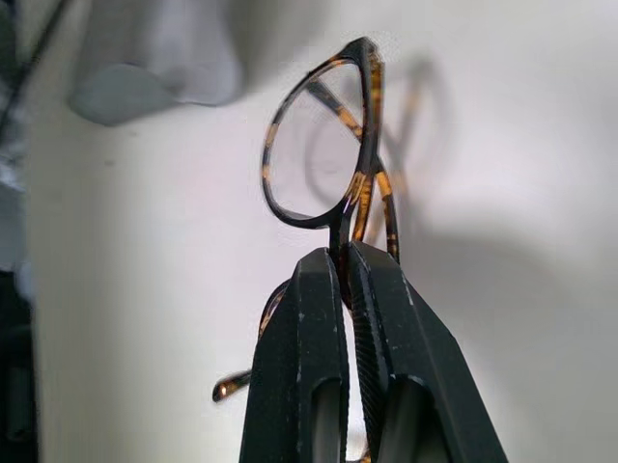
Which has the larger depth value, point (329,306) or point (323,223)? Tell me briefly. Looks like point (323,223).
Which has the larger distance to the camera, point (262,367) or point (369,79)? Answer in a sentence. I think point (369,79).
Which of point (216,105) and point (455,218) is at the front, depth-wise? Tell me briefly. Point (455,218).
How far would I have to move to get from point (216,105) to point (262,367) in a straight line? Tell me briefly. About 14.2 centimetres, straight-line.
